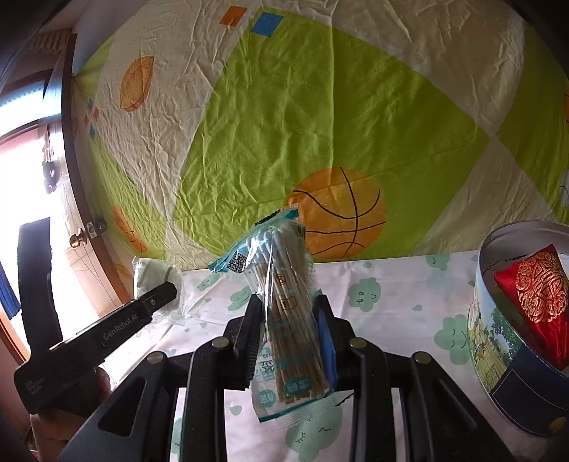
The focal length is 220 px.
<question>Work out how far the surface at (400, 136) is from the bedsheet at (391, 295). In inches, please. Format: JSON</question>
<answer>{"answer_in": 8}</answer>
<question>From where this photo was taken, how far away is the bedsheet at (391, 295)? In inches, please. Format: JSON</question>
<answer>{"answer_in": 10}</answer>
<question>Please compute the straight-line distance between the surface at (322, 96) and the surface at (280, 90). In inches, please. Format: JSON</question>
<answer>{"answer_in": 2}</answer>
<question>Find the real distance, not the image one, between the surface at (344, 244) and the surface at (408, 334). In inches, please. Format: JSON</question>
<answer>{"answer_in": 7}</answer>
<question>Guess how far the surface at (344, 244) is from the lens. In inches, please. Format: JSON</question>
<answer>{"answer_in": 13}</answer>
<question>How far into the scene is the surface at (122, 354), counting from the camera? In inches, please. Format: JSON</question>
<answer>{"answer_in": 10}</answer>
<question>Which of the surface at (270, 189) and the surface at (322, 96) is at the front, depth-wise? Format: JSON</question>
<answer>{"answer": "surface at (322, 96)"}</answer>
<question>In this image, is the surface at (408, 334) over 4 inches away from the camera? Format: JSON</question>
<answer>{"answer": true}</answer>
